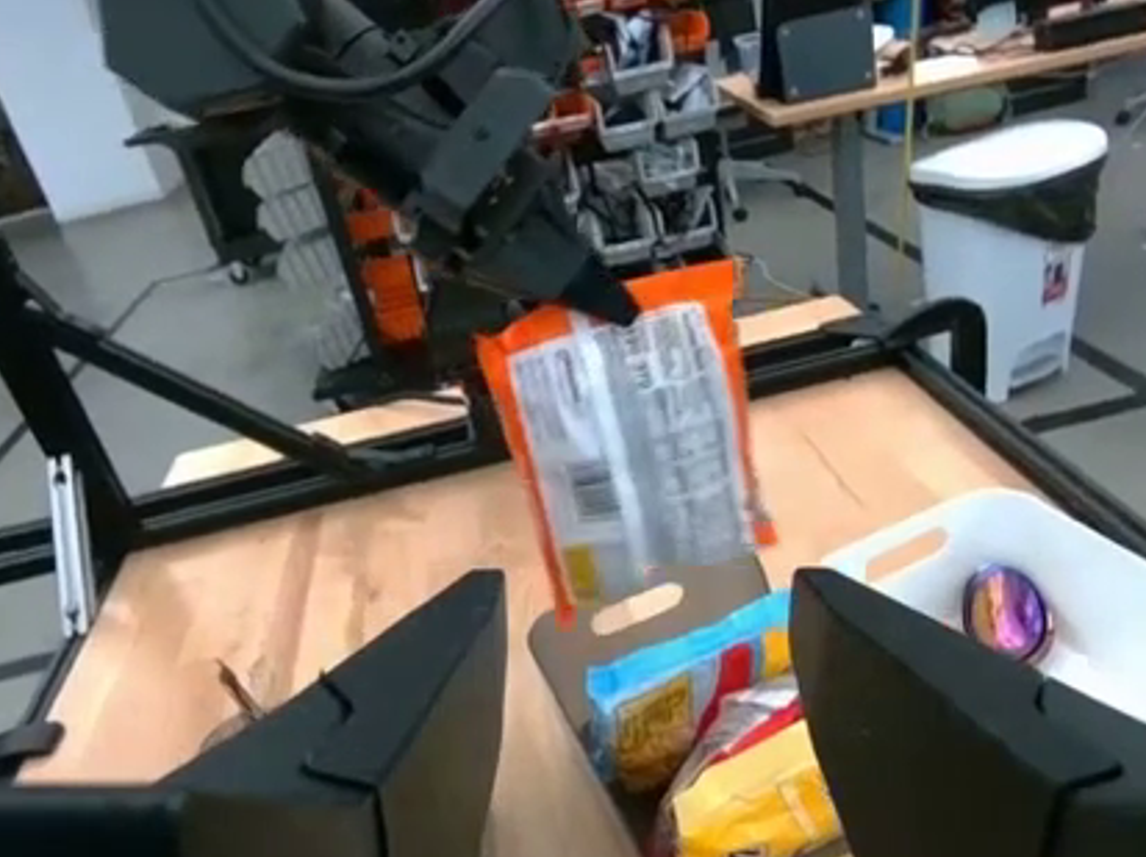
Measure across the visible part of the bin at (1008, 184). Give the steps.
Physical size ≈ 64.2 cm
Edges: (1004, 129), (1037, 379)
Size in the image = sqrt((1037 - 1004)^2 + (379 - 129)^2) = 252 px
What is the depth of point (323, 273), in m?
2.859
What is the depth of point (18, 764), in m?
0.595
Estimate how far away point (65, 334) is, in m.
0.710
